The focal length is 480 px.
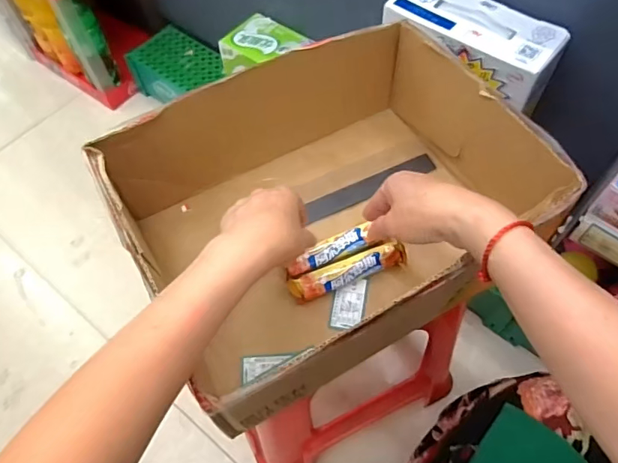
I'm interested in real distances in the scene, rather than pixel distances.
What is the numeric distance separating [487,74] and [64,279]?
95.3 cm

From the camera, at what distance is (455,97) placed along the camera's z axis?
19.95 inches

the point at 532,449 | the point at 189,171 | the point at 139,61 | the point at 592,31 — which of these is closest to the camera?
the point at 532,449

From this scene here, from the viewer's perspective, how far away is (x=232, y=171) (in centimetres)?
60.1

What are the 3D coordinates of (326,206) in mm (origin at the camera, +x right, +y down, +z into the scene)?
(21, -30, 583)

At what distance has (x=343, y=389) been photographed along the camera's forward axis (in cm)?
93.3

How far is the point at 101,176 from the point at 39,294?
77.7 cm

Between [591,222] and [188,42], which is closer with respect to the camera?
[591,222]

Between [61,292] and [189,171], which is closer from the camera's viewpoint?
[189,171]

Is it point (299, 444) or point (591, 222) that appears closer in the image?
point (591, 222)

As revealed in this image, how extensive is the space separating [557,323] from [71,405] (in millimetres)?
280

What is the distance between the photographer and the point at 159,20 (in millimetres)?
1334

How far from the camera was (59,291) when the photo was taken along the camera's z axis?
106.4 centimetres

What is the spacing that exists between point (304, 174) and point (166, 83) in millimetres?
825

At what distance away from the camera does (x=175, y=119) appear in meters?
0.49

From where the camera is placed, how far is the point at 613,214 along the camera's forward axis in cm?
58.6

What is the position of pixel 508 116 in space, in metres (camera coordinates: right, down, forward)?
(0.188, -0.108, 0.453)

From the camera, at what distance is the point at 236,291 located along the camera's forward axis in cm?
33.3

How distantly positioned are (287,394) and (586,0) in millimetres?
612

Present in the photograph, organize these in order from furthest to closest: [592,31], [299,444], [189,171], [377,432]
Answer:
[377,432] > [299,444] > [592,31] > [189,171]

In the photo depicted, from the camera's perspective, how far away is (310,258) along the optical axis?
52.0 cm

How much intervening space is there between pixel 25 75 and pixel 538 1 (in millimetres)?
1606

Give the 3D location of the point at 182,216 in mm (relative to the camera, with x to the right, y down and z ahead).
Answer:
(-153, -18, 581)
